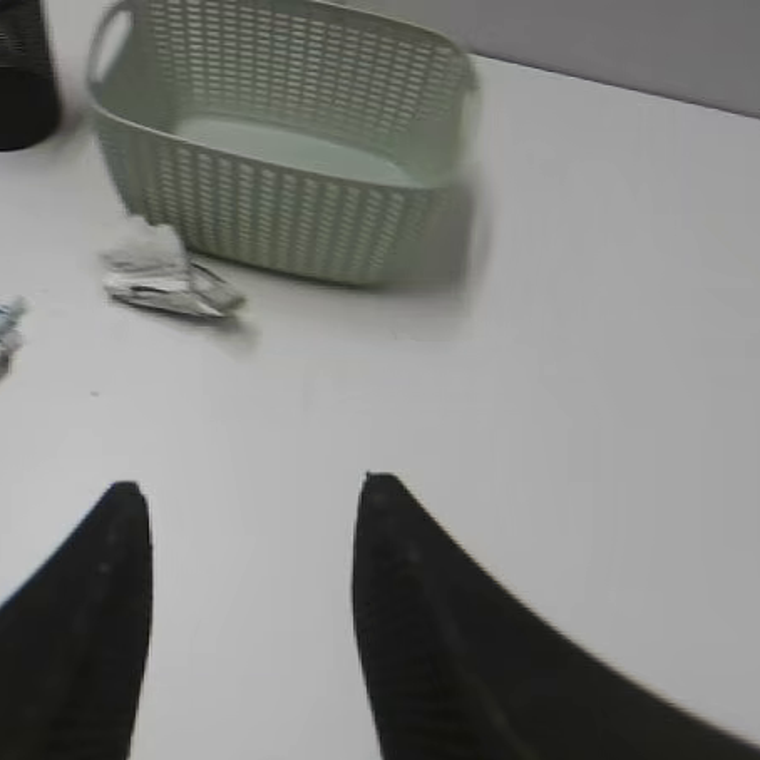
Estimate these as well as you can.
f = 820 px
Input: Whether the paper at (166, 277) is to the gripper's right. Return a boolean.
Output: false
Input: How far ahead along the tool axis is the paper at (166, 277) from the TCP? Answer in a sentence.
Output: Along the gripper's pointing direction, the paper at (166, 277) lies ahead of the fingertips by 0.334 m.
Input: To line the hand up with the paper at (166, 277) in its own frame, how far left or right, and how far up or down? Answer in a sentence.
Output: The in-plane displacement from the gripper axis to the paper at (166, 277) amounts to 0.044 m to the left and 0.067 m down.
